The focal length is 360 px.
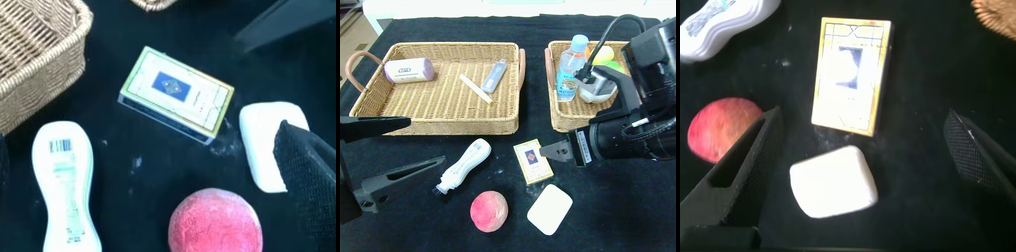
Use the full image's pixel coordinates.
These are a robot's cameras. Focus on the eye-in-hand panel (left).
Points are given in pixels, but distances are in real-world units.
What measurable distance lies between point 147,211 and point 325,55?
28.3 centimetres

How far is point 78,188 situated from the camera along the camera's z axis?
0.265 metres

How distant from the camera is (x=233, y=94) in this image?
389mm

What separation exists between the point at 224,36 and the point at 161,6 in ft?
0.252

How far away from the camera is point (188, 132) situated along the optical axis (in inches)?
13.67

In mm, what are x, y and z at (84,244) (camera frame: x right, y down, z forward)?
(-59, 84, 246)

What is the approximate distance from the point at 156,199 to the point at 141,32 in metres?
0.183

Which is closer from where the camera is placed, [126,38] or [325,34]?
[126,38]

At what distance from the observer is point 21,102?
285 mm

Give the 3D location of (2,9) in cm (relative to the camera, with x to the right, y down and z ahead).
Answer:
(-16.5, -11.7, 35.0)

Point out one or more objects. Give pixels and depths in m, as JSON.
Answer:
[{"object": "brush bottle", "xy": [65, 215], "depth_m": 0.252}]

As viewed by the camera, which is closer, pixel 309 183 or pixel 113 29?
pixel 309 183

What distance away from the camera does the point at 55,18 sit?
330mm

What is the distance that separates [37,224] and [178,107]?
0.532 ft

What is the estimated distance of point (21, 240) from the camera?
26.8 cm

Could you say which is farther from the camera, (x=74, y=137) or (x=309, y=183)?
(x=74, y=137)

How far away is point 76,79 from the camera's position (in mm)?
344

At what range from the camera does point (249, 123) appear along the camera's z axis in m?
0.358
